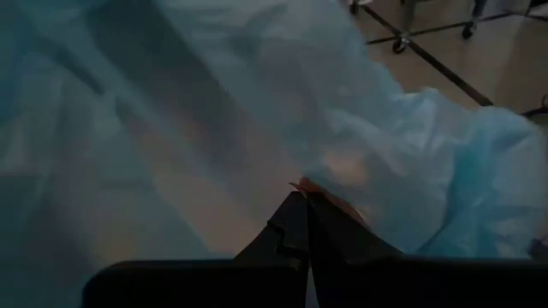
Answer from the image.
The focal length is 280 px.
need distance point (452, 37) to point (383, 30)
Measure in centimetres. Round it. In the real scene, point (452, 37) and point (383, 30) are separated by 61 centimetres, point to point.
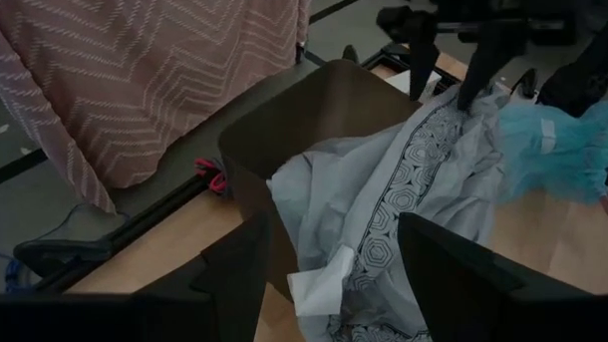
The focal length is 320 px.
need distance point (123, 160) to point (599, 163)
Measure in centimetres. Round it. In the real scene, point (123, 160) and point (599, 163) are separated by 122 centimetres, point to point.
